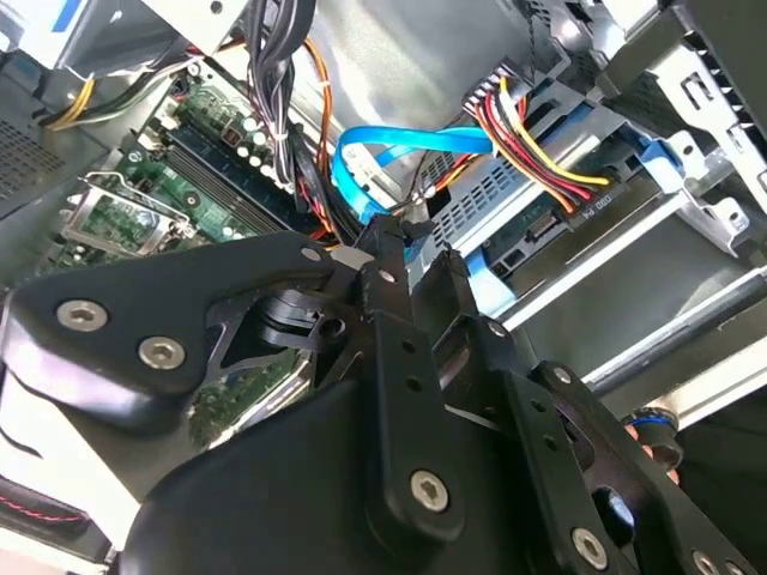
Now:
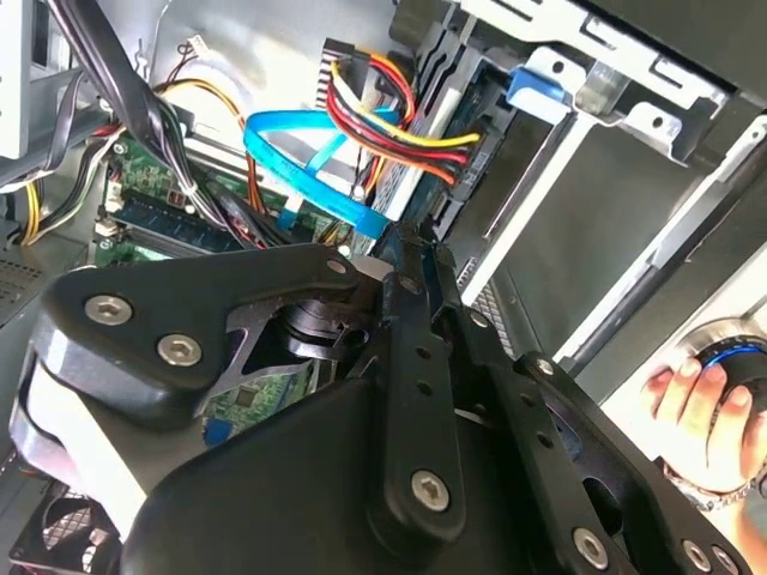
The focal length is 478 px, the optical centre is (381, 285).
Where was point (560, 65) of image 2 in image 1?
[690, 149]
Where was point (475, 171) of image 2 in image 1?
[595, 209]
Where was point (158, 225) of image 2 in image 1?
[210, 157]
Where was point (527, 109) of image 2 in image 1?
[653, 173]
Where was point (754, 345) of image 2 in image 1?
[666, 418]
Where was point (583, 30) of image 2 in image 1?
[728, 131]
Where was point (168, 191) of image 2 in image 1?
[224, 126]
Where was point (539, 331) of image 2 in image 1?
[542, 357]
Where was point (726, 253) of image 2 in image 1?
[746, 331]
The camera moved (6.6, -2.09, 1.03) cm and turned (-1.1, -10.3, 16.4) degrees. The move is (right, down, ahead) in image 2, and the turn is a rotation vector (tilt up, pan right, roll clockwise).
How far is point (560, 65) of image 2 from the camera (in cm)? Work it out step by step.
In image 1: (690, 149)
Lens distortion: small
Corrected for the turn = (690, 149) rotated by (1.1, 10.3, -16.4) degrees = (767, 12)
Parallax in x = 767 - 560 = 207 px
Pixels from centre = 767 - 381 = 386 px
Depth = (focal length · move right - pixels from centre · move ahead) / parallax = (478 · 6.6 - 386 · 1.03) / 207 = (3154.8 - 397.58) / 207 = 2757.22 / 207 = 13.3 cm
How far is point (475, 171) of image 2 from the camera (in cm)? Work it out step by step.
In image 1: (595, 209)
Lens distortion: small
Corrected for the turn = (595, 209) rotated by (1.1, 10.3, -16.4) degrees = (672, 115)
Parallax in x = 672 - 475 = 197 px
Pixels from centre = 672 - 381 = 291 px
Depth = (focal length · move right - pixels from centre · move ahead) / parallax = (478 · 6.6 - 291 · 1.03) / 197 = (3154.8 - 299.73) / 197 = 2855.07 / 197 = 14.5 cm
